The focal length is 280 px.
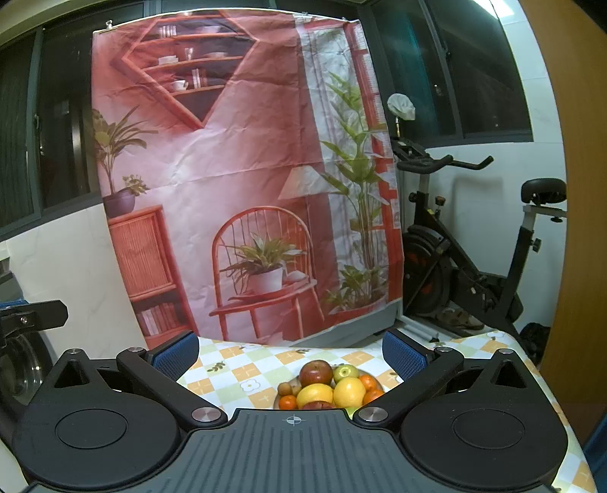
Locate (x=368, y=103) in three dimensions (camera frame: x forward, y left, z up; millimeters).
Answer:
(1143, -367, 761)

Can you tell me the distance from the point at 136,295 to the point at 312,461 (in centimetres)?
103.4

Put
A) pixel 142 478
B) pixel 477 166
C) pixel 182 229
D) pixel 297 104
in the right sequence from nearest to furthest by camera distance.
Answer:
1. pixel 142 478
2. pixel 182 229
3. pixel 297 104
4. pixel 477 166

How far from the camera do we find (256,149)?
0.996 meters

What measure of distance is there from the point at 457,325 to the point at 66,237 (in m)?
2.038

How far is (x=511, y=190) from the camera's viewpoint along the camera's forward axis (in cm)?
101.4

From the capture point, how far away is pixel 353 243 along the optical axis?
1.253m

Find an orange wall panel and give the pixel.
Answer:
(584,228)

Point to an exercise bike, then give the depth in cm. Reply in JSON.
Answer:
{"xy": [467, 262], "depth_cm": 109.9}

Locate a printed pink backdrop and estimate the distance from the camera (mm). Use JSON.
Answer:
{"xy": [235, 190], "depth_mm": 998}

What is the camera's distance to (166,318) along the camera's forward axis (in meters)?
0.974

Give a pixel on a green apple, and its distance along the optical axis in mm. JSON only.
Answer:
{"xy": [346, 372], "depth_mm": 489}

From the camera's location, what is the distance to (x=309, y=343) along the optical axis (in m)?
1.260

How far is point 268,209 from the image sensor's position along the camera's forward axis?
106.2 centimetres

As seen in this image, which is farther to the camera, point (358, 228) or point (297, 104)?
point (358, 228)

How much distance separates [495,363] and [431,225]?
4.522 ft

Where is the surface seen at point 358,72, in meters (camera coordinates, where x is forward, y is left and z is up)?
(1.094, -0.327, 0.921)

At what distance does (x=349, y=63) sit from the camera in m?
1.072

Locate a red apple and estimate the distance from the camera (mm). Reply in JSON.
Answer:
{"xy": [316, 372], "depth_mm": 484}

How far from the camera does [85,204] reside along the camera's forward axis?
1.043 metres

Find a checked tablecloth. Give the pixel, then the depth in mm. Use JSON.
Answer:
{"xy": [235, 374], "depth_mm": 605}

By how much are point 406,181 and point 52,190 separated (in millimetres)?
1878

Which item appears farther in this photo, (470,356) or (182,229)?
(182,229)
